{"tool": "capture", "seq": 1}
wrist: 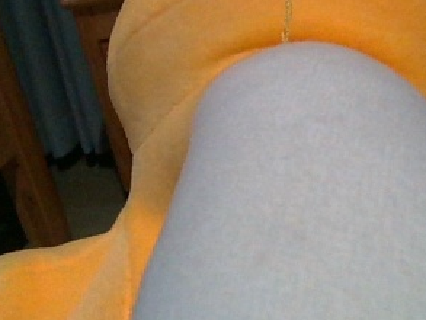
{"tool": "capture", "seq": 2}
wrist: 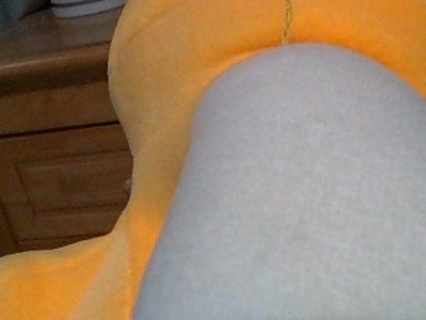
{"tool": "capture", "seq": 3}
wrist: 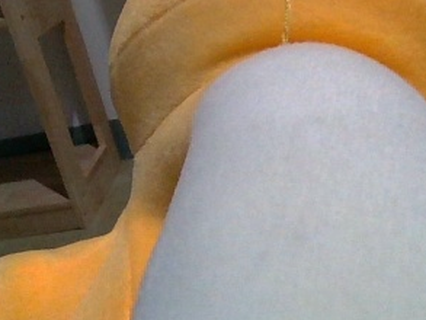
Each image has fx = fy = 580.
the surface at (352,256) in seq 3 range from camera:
7.2 centimetres
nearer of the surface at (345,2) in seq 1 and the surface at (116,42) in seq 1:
The surface at (345,2) in seq 1
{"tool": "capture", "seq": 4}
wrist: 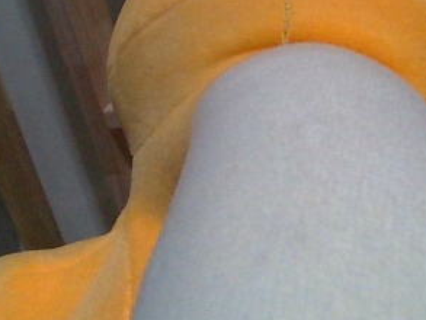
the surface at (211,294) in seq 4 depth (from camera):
7.6 centimetres
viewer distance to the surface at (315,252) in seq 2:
6.6 centimetres
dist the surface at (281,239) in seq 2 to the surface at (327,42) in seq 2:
3.8 centimetres
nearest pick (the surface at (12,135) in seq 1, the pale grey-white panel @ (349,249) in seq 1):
The pale grey-white panel @ (349,249) in seq 1
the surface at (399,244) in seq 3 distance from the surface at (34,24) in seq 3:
106.3 centimetres
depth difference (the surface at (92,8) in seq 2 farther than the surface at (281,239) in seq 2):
79.1 centimetres
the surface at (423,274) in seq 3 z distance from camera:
7.0 centimetres
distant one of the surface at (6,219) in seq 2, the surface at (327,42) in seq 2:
The surface at (6,219) in seq 2
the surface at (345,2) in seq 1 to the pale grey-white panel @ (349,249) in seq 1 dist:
4.4 centimetres
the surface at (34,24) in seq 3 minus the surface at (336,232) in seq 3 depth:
97.1 centimetres
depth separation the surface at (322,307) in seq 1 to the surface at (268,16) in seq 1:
2.9 centimetres
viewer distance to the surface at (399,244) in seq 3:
7.3 centimetres
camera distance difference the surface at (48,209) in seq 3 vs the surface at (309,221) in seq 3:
108.0 centimetres
